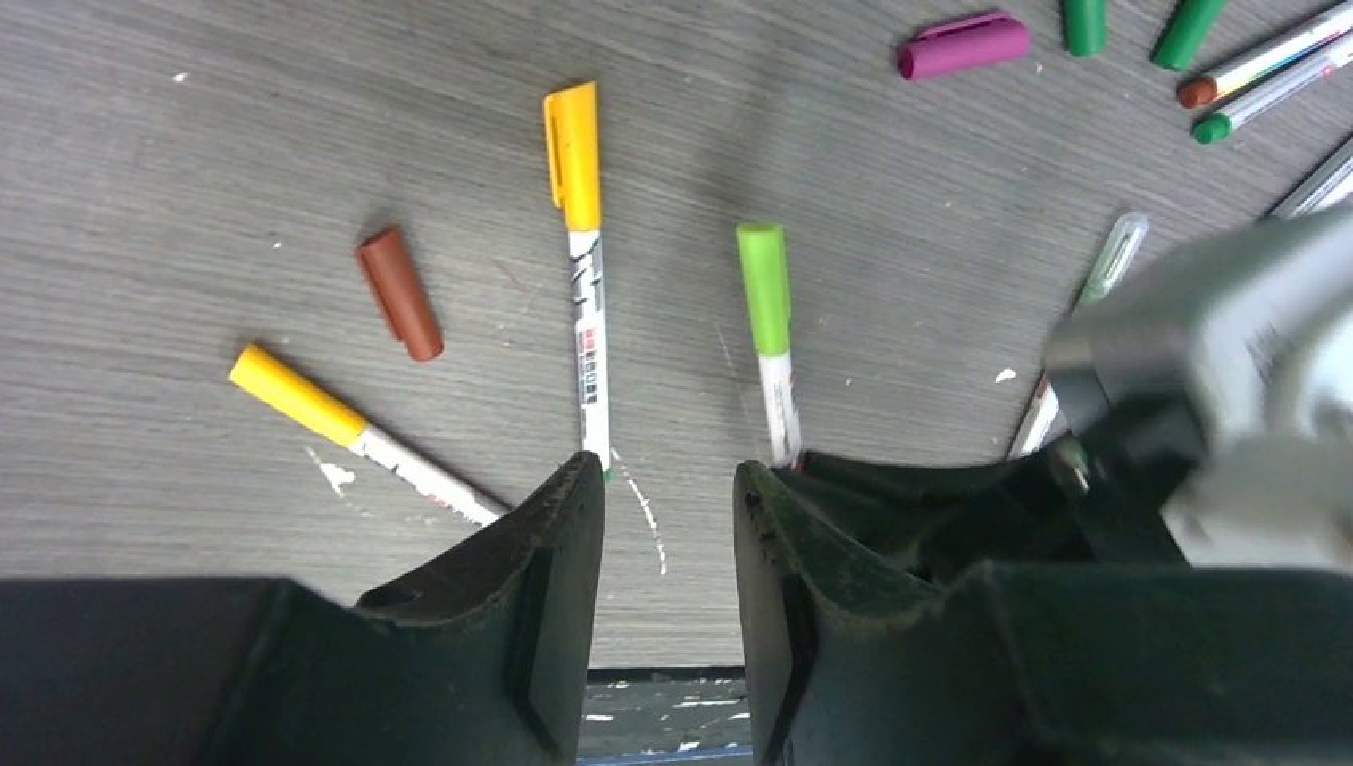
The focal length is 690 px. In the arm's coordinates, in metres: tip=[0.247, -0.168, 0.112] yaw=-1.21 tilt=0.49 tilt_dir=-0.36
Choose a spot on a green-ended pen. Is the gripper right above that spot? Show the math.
Green-ended pen: at (758, 235)
Going straight down, the gripper lands at: (576, 313)
Error right in the image ≈ 0.043 m
Error up in the image ≈ 0.033 m
Image right, in the arm's axes = (cos(yaw), sin(yaw)) = (cos(-1.21), sin(-1.21)) = (0.353, -0.936)
Image up, in the arm's axes = (-sin(yaw), cos(yaw)) = (0.936, 0.353)
Move = error right · image right + error up · image up = 0.043 · (0.353, -0.936) + 0.033 · (0.936, 0.353) = (0.046, -0.029) m
New position = tip + move = (0.247, -0.168) + (0.046, -0.029) = (0.293, -0.197) m
Length of the move = √(0.046² + (-0.029)²) = 0.054 m
Lined up (within 0.02 m)? 0.054 ≥ 0.02, so no
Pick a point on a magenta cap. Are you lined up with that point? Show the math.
Magenta cap: at (978, 40)
Going straight down, the gripper lands at: (576, 313)
Error right in the image ≈ 0.133 m
Error up in the image ≈ 0.078 m
Image right, in the arm's axes = (cos(yaw), sin(yaw)) = (cos(-1.21), sin(-1.21)) = (0.353, -0.936)
Image up, in the arm's axes = (-sin(yaw), cos(yaw)) = (0.936, 0.353)
Move = error right · image right + error up · image up = 0.133 · (0.353, -0.936) + 0.078 · (0.936, 0.353) = (0.120, -0.097) m
New position = tip + move = (0.247, -0.168) + (0.120, -0.097) = (0.367, -0.265) m
Length of the move = √(0.120² + (-0.097)²) = 0.154 m
Lined up (within 0.02 m)? 0.154 ≥ 0.02, so no
